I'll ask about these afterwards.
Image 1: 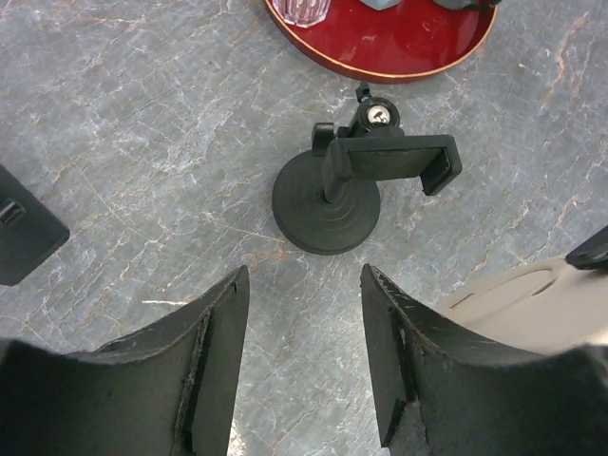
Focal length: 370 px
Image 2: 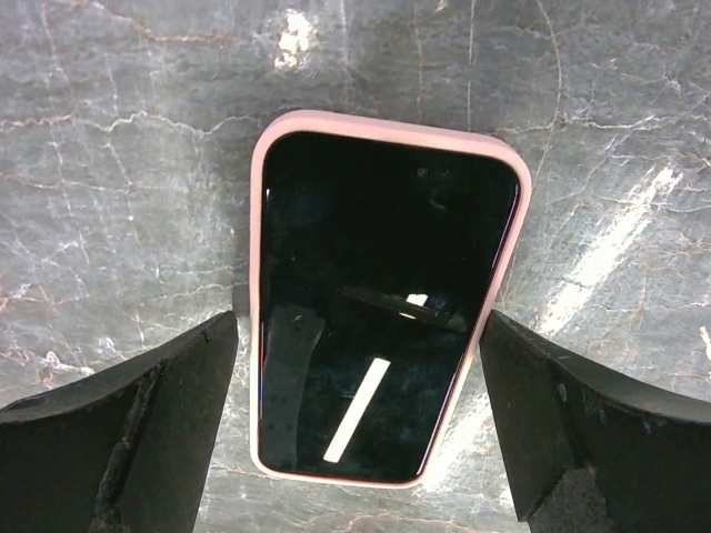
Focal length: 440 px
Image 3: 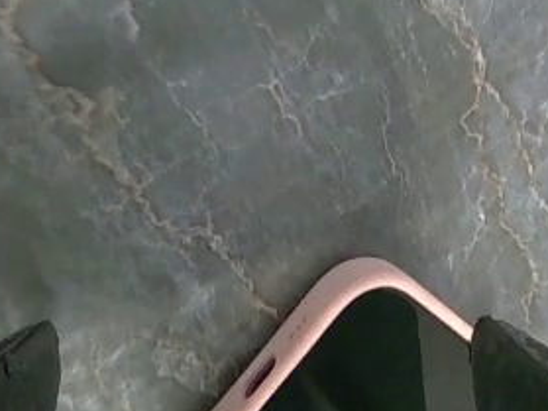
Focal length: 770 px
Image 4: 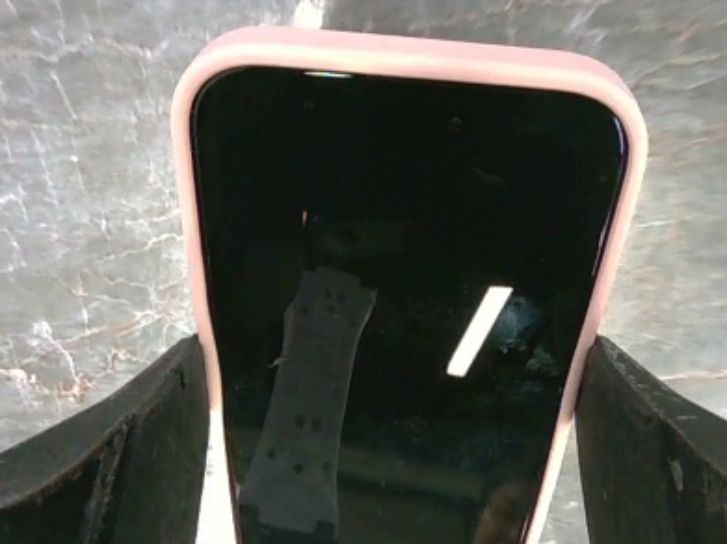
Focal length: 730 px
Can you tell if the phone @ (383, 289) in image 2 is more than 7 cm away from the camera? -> Yes
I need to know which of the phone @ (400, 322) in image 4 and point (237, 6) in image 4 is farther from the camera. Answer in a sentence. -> Given the phone @ (400, 322) in image 4 and point (237, 6) in image 4, the farther one from the lens is point (237, 6) in image 4.
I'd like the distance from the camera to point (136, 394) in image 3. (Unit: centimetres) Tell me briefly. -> The camera depth at point (136, 394) in image 3 is 16.9 cm.
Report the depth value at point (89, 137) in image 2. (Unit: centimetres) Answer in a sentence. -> Seen from the camera, point (89, 137) in image 2 lies at a depth of 12.2 cm.
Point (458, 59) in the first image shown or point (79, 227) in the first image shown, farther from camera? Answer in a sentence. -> Given point (458, 59) in the first image shown and point (79, 227) in the first image shown, the farther one from the lens is point (458, 59) in the first image shown.
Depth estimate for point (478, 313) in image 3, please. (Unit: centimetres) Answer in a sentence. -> Relative to the camera, point (478, 313) in image 3 sits at a depth of 19.5 cm.
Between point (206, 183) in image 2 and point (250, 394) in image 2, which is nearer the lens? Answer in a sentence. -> Of point (250, 394) in image 2 and point (206, 183) in image 2, the shallower in depth is point (206, 183) in image 2.
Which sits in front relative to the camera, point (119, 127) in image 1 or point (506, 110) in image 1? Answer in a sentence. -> Comparing point (119, 127) in image 1 and point (506, 110) in image 1, the smaller distance from the camera belongs to point (119, 127) in image 1.
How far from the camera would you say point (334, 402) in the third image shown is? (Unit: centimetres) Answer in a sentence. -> Point (334, 402) in the third image shown sits 17.4 cm from the camera.
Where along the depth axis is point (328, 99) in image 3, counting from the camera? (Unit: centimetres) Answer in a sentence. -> In camera coordinates, point (328, 99) in image 3 has a depth of 16.0 cm.
